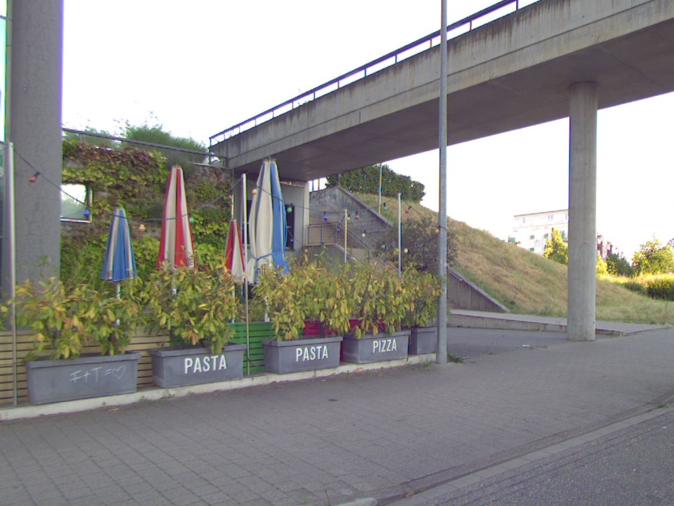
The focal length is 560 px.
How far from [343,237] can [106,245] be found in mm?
12530

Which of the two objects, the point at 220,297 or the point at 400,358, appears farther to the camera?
the point at 400,358

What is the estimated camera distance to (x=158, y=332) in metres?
6.81

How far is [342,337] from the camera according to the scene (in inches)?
334

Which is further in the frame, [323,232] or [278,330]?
[323,232]

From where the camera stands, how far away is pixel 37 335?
6203 mm

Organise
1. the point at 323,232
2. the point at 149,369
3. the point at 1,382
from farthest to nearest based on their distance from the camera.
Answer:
the point at 323,232, the point at 149,369, the point at 1,382

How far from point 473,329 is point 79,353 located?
10.6 meters

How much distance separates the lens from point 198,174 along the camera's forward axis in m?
21.5

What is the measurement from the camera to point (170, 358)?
6501 mm

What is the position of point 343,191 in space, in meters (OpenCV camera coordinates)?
(0.39, -2.84, 27.46)

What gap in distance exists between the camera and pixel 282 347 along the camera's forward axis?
7.31 metres

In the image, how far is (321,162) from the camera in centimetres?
2125

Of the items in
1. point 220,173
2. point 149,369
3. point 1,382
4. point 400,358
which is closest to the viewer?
point 1,382

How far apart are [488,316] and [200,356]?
11.2 m

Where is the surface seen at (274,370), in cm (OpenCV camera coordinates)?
(-81, 149, 743)

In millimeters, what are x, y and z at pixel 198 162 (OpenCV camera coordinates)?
(-5021, -3165, 21365)

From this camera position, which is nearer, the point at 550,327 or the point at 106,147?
the point at 550,327

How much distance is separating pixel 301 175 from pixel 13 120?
52.7ft

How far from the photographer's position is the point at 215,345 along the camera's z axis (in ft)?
21.9

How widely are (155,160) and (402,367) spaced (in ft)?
48.9

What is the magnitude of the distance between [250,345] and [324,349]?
984mm

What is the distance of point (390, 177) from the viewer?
29.9 m
